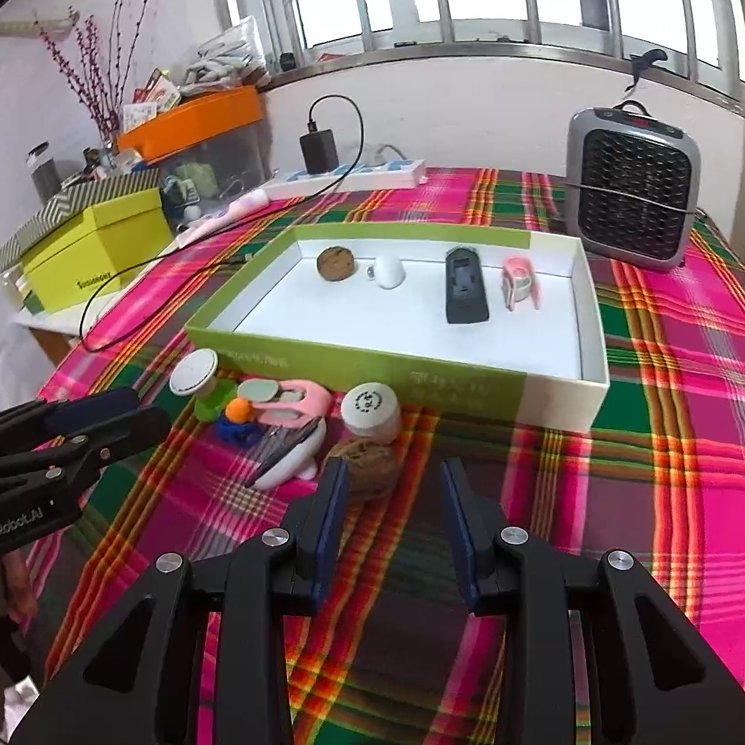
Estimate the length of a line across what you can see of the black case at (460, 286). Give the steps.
True size: about 2.4 cm
Endpoints: (445, 286), (484, 286)
Size in the image = 484 - 445 = 39 px
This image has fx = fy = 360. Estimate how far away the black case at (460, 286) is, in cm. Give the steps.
Distance = focal length * true size / size in the image = 360 * 2.4 / 39 = 22.2 cm
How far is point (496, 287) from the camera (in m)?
0.239
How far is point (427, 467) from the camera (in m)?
0.157
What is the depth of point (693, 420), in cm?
14.4
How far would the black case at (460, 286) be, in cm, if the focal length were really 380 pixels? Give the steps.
Distance = focal length * true size / size in the image = 380 * 2.4 / 39 = 23.4 cm
